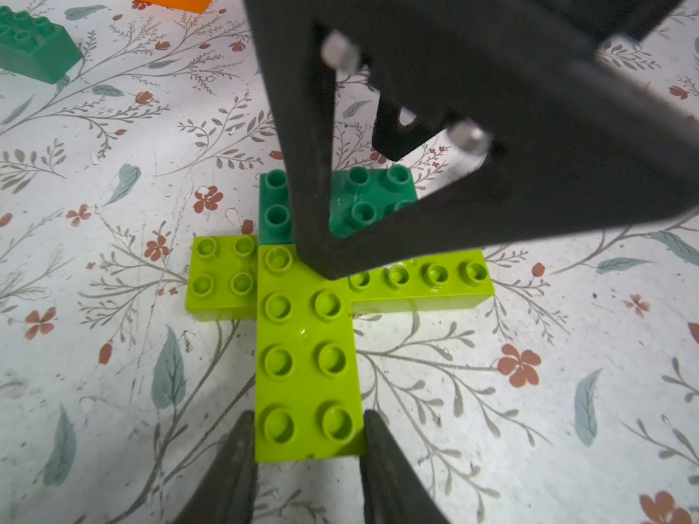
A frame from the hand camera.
In the real scene, the point at (x=108, y=115) and the point at (x=251, y=326) are separated by 15.9 centimetres, point to point.
The z-distance from the camera to the point at (x=108, y=115) is 16.4 centimetres.
The range from the camera to the point at (x=19, y=349) is 10.8 centimetres.
Of the point at (x=119, y=407) and the point at (x=624, y=441), the one sitting further away is the point at (x=624, y=441).
